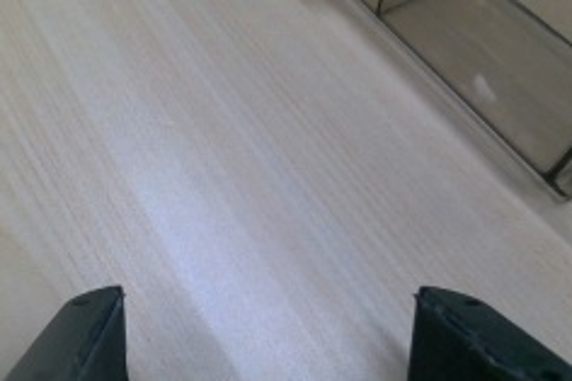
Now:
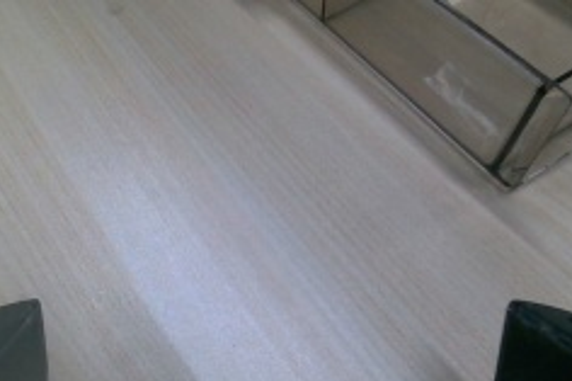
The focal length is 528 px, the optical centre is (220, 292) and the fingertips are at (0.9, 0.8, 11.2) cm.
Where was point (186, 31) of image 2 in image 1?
[237, 15]
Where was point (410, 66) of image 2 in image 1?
[467, 67]
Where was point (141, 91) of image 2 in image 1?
[189, 73]
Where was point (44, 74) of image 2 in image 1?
[91, 50]
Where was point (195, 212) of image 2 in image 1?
[240, 201]
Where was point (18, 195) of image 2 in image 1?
[61, 172]
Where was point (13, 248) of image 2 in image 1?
[54, 226]
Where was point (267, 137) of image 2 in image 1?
[317, 129]
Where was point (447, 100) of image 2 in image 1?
[504, 105]
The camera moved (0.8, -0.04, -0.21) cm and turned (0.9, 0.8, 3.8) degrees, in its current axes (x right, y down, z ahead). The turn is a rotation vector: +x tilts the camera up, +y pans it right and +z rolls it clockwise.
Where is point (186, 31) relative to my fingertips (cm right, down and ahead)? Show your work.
Match in image 1: (237, 15)
Lens distortion: small
Corrected for the turn = (237, 15) rotated by (-0.9, -0.8, -3.8) degrees = (212, 25)
Disparity in x = 212 - 186 = 26 px
Pixels from centre = 212 - 220 = -8 px
Depth = (focal length · move right - pixels from centre · move ahead) / disparity = (528 · 0.8 - (-8) · (-0.21)) / 26 = (422.4 - 1.68) / 26 = 420.72 / 26 = 16.2 cm
Right of the camera = (x - centre x) · depth / focal length = (186 - 220) · 16.2 / 528 = -1.0 cm
Down from the camera = (y - centre y) · depth / focal length = (31 - 292) · 16.2 / 528 = -8.0 cm
Offset = (right, down, depth) - fingertips = (-1.0, -8.0, 16.2) - (0.9, 0.8, 11.2) = (-1.9, -8.8, 5.0) cm
Between the fingers? no
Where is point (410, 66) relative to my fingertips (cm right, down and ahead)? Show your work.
Match in image 1: (467, 67)
Lens distortion: small
Corrected for the turn = (467, 67) rotated by (-0.9, -0.8, -3.8) degrees = (442, 63)
Disparity in x = 442 - 410 = 32 px
Pixels from centre = 442 - 220 = 222 px
Depth = (focal length · move right - pixels from centre · move ahead) / disparity = (528 · 0.8 - 222 · (-0.21)) / 32 = (422.4 - (-46.62)) / 32 = 469.02 / 32 = 14.7 cm
Right of the camera = (x - centre x) · depth / focal length = (410 - 220) · 14.7 / 528 = 5.3 cm
Down from the camera = (y - centre y) · depth / focal length = (66 - 292) · 14.7 / 528 = -6.3 cm
Offset = (right, down, depth) - fingertips = (5.3, -6.3, 14.7) - (0.9, 0.8, 11.2) = (4.4, -7.1, 3.5) cm
Between the fingers? no
